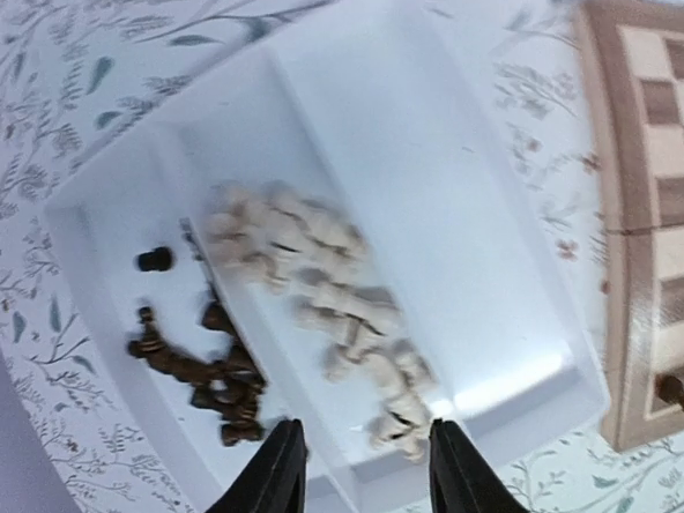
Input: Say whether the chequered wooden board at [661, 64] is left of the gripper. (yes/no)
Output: No.
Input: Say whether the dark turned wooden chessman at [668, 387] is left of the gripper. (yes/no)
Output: No.
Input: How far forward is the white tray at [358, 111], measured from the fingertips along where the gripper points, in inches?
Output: That'd be 6.4 inches.
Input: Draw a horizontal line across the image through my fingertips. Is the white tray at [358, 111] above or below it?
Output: In the image, the white tray at [358, 111] is above the fingertips.
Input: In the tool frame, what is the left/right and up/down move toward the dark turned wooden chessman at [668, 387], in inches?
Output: Go 7.3 inches right and 2.9 inches down.
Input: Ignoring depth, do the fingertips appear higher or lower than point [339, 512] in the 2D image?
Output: In the 2D image, the fingertips appear higher than point [339, 512].
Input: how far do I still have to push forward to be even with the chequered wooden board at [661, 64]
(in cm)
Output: 14.3 centimeters more.
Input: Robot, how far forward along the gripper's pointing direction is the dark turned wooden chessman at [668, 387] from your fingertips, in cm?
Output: 6.2 centimeters in the pointing direction.
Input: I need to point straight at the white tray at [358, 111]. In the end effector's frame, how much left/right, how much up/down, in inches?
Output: It's 0.2 inches left and 2.3 inches up.
